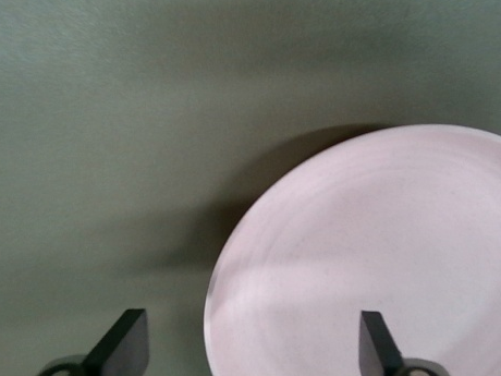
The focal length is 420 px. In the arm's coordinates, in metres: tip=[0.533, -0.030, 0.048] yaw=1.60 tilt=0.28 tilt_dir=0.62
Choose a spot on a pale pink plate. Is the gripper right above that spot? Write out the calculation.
Pale pink plate: at (443, 228)
Where the gripper would land: (242, 280)
Offset right in the image ≈ 0.107 m
Offset up in the image ≈ 0.016 m
Image right, in the arm's axes = (cos(yaw), sin(yaw)) = (cos(1.60), sin(1.60)) = (-0.029, 1.000)
Image up, in the arm's axes = (-sin(yaw), cos(yaw)) = (-1.000, -0.029)
Move = offset right × image right + offset up × image up = 0.107 × (-0.029, 1.000) + 0.016 × (-1.000, -0.029) = (-0.019, 0.107) m
Target = tip + move = (0.533, -0.030) + (-0.019, 0.107) = (0.514, 0.077) m
Distance to move = √((-0.019)² + 0.107²) = 0.109 m
Lined up (within 0.02 m)? 0.109 ≥ 0.02, so no
